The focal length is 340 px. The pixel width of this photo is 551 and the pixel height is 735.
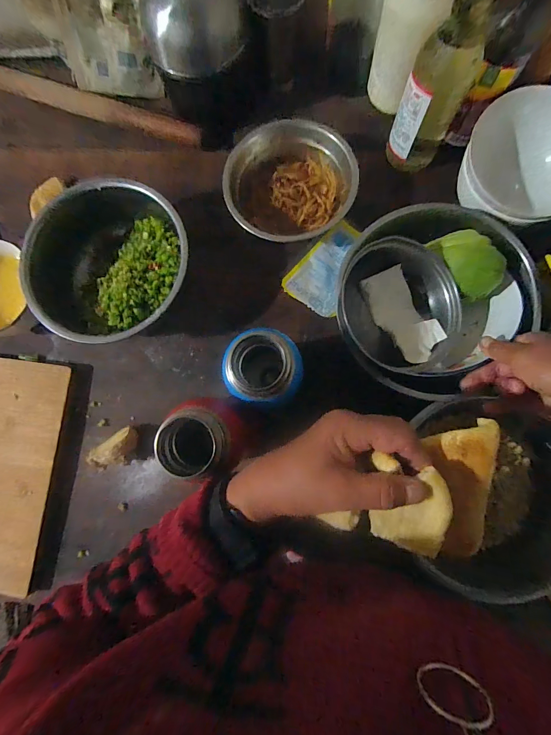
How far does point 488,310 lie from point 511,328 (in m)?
0.050

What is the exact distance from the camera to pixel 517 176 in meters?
0.430

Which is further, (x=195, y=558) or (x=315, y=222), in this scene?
(x=315, y=222)

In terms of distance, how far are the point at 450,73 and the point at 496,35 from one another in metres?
0.051

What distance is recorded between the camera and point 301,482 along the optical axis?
213 millimetres

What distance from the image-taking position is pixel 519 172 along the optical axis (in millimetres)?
427

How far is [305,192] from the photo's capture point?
0.465 metres

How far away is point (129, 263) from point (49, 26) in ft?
1.092

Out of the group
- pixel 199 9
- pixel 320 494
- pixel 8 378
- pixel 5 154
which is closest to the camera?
pixel 320 494

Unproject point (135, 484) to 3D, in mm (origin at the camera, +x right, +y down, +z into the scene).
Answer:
(-184, 154, 446)

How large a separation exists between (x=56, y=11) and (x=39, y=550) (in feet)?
2.242

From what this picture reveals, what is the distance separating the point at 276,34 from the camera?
43.4 centimetres

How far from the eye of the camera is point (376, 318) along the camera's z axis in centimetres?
38.1

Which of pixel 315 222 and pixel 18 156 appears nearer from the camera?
pixel 315 222

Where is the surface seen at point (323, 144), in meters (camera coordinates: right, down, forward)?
(0.062, -0.291, 0.443)

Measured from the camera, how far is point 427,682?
0.144 m

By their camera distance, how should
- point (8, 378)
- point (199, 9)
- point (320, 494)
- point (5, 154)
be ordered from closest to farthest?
point (320, 494)
point (199, 9)
point (8, 378)
point (5, 154)

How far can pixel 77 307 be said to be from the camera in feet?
1.463

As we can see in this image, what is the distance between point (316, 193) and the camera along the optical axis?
464 mm

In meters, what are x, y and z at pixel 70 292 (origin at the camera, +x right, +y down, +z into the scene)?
(-0.264, -0.097, 0.437)

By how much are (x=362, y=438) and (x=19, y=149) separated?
2.143ft

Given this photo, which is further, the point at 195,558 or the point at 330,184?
the point at 330,184

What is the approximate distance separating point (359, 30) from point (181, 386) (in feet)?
1.669
